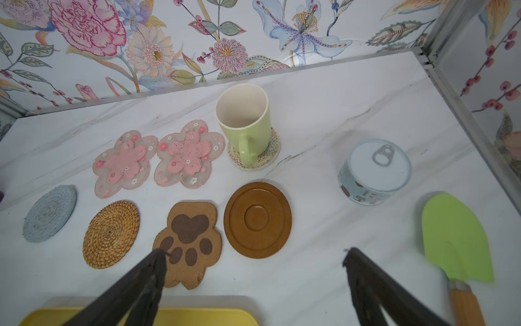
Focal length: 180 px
The hand is nearer to either the paw coaster at pixel (190, 240) or the pale woven coaster at pixel (111, 233), and that one is the paw coaster.
In the comparison of the green spatula at pixel (454, 237) and the light green cup at pixel (243, 104), the gripper's nearest is the light green cup.
The dark wooden coaster at pixel (257, 213) sits 20.4 cm from the gripper's fingertips.
